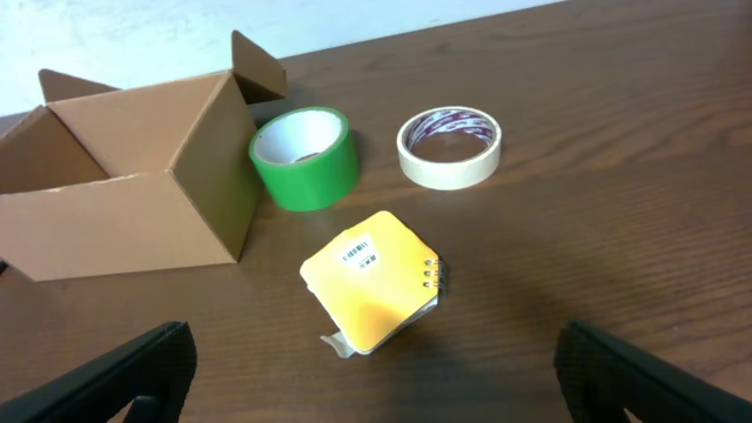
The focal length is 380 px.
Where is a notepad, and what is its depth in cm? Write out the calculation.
Location: (373, 280)
Opposite edges: (328, 313), (425, 243)
Span in pixels = √((425 − 328)² + (313 − 243)²) = 120 px
True span ≈ 8.1 cm
Distance from the camera = focal length × true span ÷ span in pixels = 380 × 8.1 ÷ 120 = 25.6 cm
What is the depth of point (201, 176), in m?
0.270
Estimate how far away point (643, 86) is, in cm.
37.2
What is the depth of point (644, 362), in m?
0.068
